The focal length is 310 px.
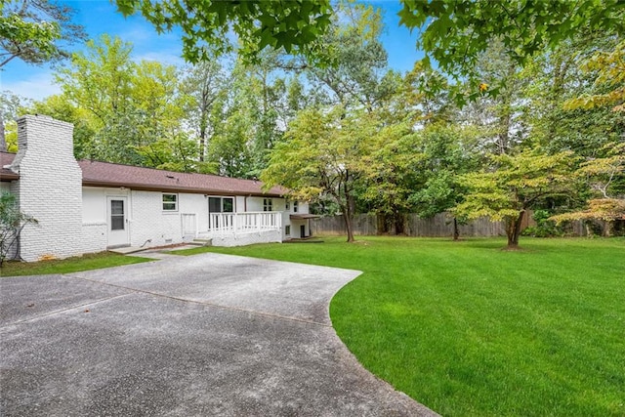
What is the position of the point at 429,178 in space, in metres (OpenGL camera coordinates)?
(6.60, 1.71, -17.47)

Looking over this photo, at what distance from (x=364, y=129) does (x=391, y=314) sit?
423 inches

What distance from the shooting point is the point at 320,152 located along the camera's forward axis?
1275cm

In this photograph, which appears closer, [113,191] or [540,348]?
[540,348]

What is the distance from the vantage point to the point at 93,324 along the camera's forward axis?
143 inches

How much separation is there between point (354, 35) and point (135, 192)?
60.0ft

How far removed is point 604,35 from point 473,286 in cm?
1101

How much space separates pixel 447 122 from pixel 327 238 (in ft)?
38.5

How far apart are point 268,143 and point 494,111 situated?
15081mm

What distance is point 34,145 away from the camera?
8.16 m

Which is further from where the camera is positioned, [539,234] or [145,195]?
[539,234]

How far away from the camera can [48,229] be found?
27.3 ft

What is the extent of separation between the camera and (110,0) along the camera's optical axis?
10.0 ft

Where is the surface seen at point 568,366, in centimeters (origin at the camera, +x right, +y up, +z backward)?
(229, -141, -276)

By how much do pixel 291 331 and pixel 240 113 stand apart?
22.8m

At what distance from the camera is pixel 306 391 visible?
236 cm

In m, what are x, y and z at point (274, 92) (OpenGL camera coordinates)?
(-3.01, 9.32, -24.75)

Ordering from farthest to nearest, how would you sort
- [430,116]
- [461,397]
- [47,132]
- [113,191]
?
[430,116] > [113,191] > [47,132] > [461,397]

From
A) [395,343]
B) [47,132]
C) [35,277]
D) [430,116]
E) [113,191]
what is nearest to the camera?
[395,343]

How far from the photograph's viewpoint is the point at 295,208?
1950 cm

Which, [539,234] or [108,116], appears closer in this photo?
[539,234]

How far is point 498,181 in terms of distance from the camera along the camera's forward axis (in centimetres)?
1105

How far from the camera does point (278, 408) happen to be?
2135 millimetres
